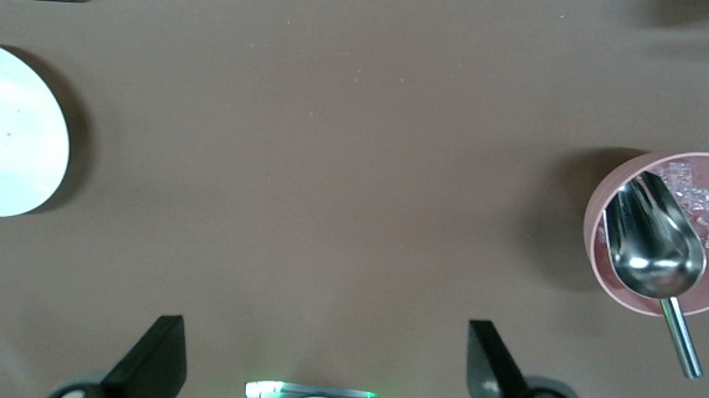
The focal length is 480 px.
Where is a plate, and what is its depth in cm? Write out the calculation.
Pixel: (15, 144)
Edges: (15, 57), (15, 213)
Size in pixels = 213 - 57 = 156 px
True size ≈ 20.1 cm
Distance = focal length * true size / size in pixels = 480 * 20.1 / 156 = 61.8 cm
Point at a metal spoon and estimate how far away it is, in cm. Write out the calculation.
Pixel: (658, 256)
Edges: (639, 294), (704, 254)
Size in pixels = sqrt((704 - 639)^2 + (294 - 254)^2) = 76 px
True size ≈ 8.5 cm
Distance = focal length * true size / size in pixels = 480 * 8.5 / 76 = 53.7 cm
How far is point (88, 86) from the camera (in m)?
0.597
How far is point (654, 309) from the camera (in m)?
0.564
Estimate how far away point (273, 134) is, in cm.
60.6
